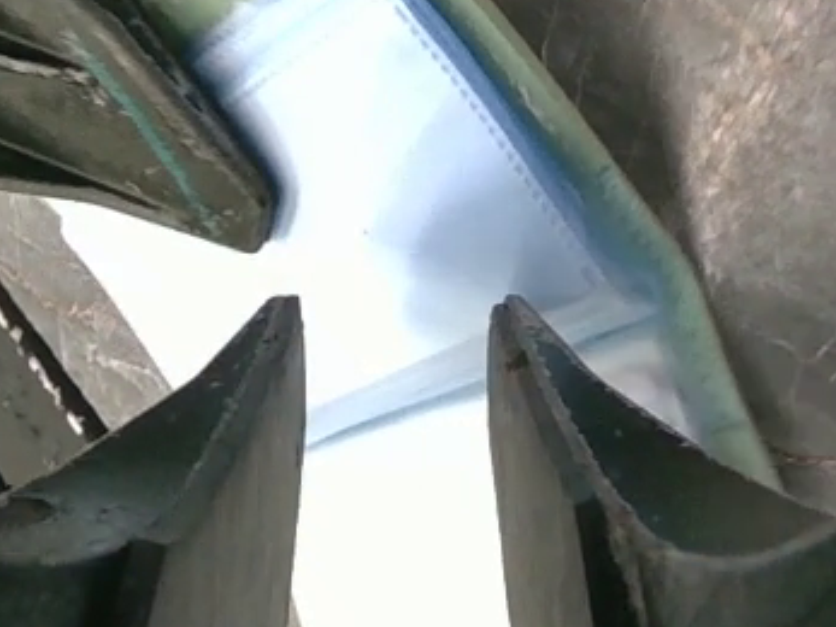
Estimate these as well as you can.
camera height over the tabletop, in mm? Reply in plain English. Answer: The camera is 142 millimeters above the tabletop.
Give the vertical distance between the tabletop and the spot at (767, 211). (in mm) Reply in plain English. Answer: Measured up from the tabletop, the spot at (767, 211) is at 0 millimeters.
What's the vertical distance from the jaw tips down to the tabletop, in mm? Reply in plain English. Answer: The fingertips are 29 millimeters off the tabletop.
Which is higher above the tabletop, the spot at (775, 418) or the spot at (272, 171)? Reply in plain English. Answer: Of the spot at (775, 418) and the spot at (272, 171), the spot at (272, 171) is higher.
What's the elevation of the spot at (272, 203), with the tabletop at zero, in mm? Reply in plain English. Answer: Relative to the tabletop, the height of the spot at (272, 203) is 29 millimeters.
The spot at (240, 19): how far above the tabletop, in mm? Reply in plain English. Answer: The spot at (240, 19) is 40 millimeters above the tabletop.
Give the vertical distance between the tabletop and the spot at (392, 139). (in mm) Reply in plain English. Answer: The spot at (392, 139) is 25 millimeters above the tabletop.
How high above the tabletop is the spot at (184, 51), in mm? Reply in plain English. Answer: Relative to the tabletop, the height of the spot at (184, 51) is 41 millimeters.
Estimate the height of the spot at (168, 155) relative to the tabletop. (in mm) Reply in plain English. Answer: Relative to the tabletop, the height of the spot at (168, 155) is 41 millimeters.
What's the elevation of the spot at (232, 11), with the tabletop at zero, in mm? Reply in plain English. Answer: Measured up from the tabletop, the spot at (232, 11) is at 41 millimeters.
